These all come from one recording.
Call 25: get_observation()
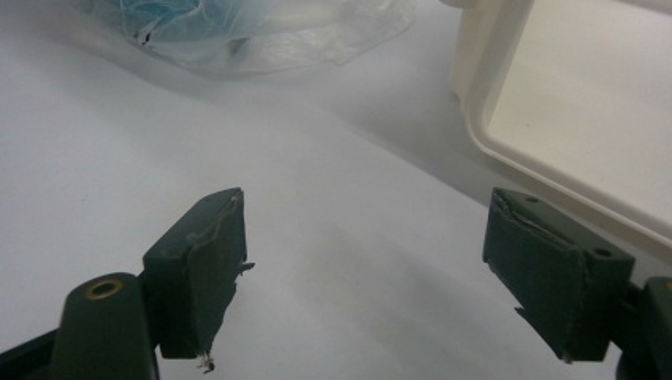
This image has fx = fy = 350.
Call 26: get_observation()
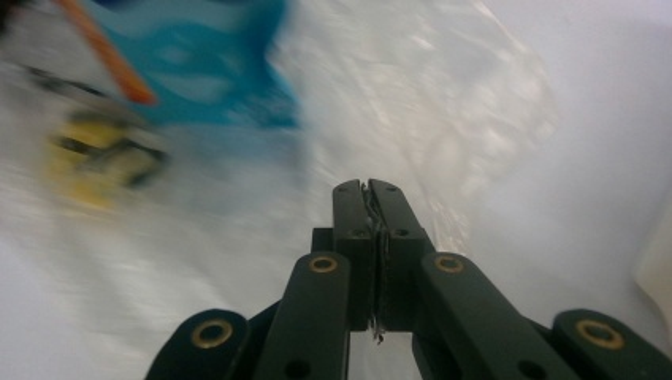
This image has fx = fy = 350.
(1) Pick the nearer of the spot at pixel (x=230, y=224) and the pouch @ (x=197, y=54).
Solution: the pouch @ (x=197, y=54)
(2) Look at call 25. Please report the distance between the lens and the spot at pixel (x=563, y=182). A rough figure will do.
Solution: ~139 mm
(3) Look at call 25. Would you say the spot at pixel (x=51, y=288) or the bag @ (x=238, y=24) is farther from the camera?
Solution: the bag @ (x=238, y=24)
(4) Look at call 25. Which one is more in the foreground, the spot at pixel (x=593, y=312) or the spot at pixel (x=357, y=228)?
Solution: the spot at pixel (x=593, y=312)
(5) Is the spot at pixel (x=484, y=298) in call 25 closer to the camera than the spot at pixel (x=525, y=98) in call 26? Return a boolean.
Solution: true
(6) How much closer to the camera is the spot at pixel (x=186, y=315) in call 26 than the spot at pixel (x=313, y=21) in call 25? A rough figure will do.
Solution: 63 mm
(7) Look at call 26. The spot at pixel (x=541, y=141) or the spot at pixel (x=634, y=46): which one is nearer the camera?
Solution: the spot at pixel (x=541, y=141)
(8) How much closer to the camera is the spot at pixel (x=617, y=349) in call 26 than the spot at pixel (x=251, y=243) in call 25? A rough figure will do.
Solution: 83 mm
